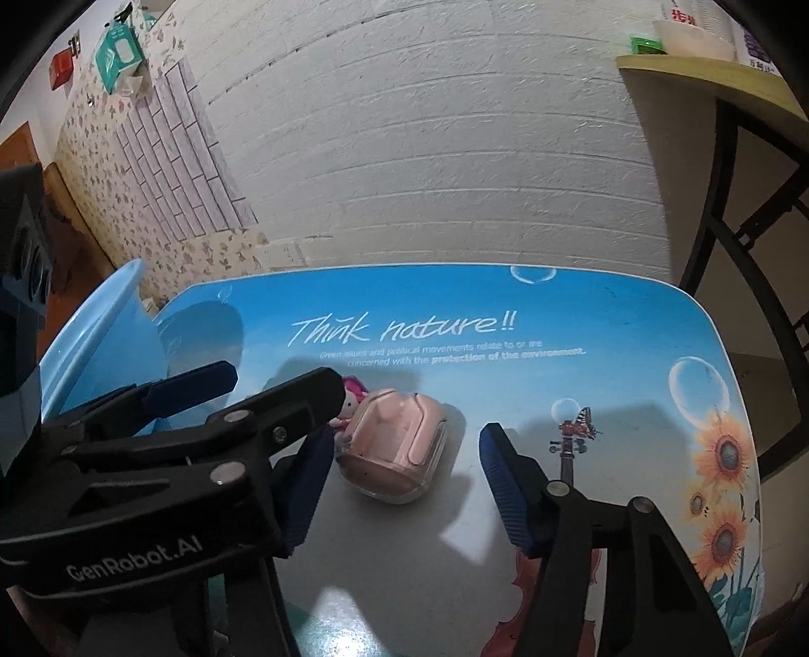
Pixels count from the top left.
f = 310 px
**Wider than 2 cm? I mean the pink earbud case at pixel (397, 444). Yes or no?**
Yes.

